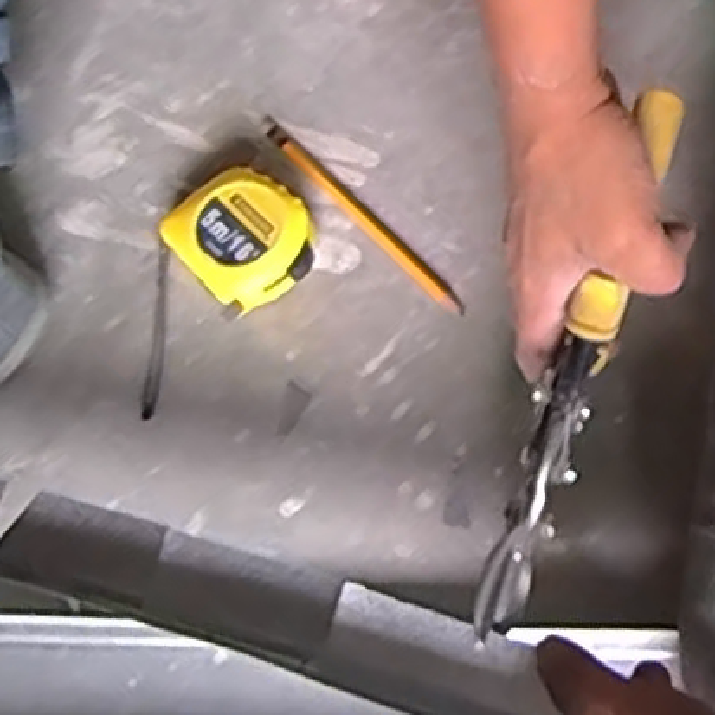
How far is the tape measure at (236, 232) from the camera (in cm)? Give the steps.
Edge pixels: (196, 189), (292, 288)
Physical size across the view ≈ 7.5 cm
Size in the image = √((292 − 196)² + (288 − 189)²) = 138 px
Focal length ≈ 1070 px
Depth = focal length × physical size ÷ size in the image = 1070 × 7.5 ÷ 138 = 58.2 cm
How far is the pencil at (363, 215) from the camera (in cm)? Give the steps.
Edge pixels: (264, 120), (462, 313)
Physical size across the view ≈ 15.5 cm
Size in the image = √((462 − 264)² + (313 − 120)²) = 277 px
Depth = focal length × physical size ÷ size in the image = 1070 × 15.5 ÷ 277 = 59.9 cm
